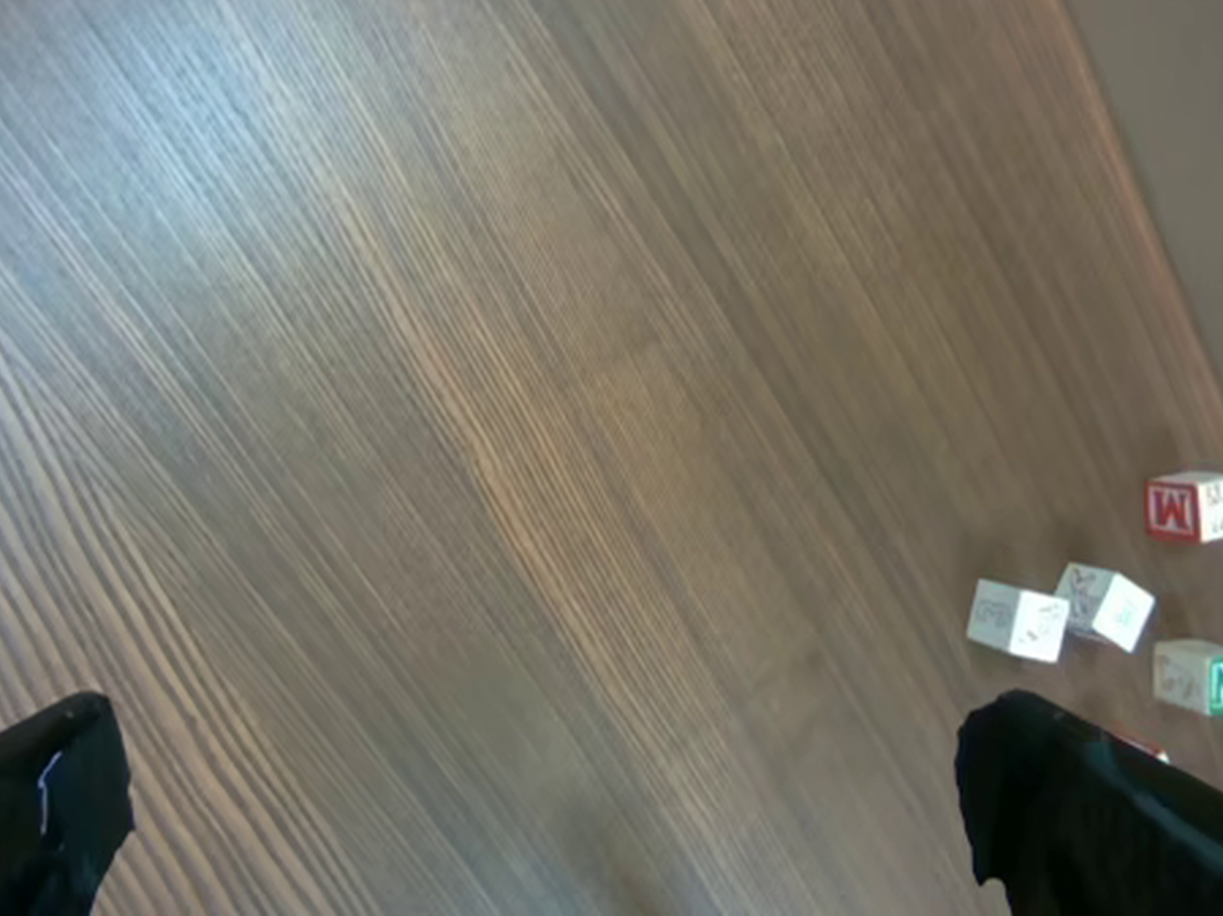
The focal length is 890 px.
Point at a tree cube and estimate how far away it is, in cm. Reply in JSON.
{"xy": [1020, 618], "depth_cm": 41.0}
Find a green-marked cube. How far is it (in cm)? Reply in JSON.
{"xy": [1199, 670], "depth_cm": 45.0}
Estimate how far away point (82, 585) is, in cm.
32.0
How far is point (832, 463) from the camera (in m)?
0.413
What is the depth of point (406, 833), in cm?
35.6
